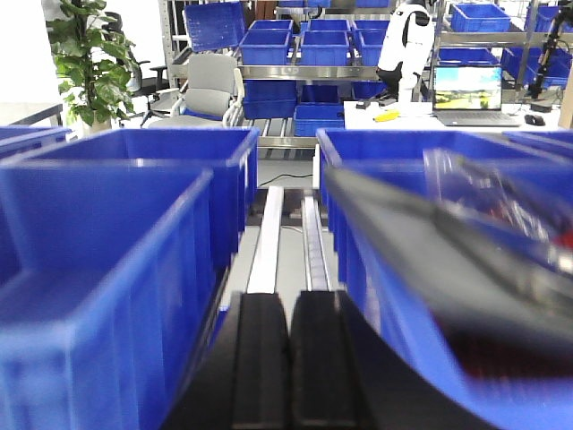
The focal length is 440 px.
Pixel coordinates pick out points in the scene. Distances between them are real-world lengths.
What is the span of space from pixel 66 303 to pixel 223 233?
0.234m

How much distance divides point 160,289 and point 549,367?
0.305 metres

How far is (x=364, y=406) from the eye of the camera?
0.075 m

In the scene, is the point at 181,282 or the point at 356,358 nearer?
the point at 356,358

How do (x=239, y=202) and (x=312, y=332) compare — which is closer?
(x=312, y=332)

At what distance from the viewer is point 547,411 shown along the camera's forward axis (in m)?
0.204

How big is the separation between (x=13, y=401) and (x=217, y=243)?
0.446 meters

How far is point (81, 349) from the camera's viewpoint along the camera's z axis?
0.823 ft

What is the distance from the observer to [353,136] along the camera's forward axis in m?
0.935

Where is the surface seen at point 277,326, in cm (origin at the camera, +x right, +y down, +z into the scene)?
(-0.2, 2.9, 10.4)

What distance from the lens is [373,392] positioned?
0.077 meters

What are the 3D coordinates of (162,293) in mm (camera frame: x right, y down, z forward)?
(-110, 82, 402)

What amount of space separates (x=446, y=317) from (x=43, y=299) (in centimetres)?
55.1

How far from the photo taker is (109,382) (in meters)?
0.296

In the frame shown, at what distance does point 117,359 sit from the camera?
1.006 ft

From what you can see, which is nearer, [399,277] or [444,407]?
[444,407]

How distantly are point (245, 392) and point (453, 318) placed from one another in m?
0.234

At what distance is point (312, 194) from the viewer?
97.6 cm

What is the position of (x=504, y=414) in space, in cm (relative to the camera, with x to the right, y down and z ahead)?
(9.9, 9.6, 20.2)

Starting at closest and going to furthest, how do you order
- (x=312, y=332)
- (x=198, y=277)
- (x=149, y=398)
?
(x=312, y=332) < (x=149, y=398) < (x=198, y=277)

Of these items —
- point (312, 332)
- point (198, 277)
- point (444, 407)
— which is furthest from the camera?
point (198, 277)

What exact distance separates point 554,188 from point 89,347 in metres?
0.644

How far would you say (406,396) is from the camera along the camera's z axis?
0.251ft
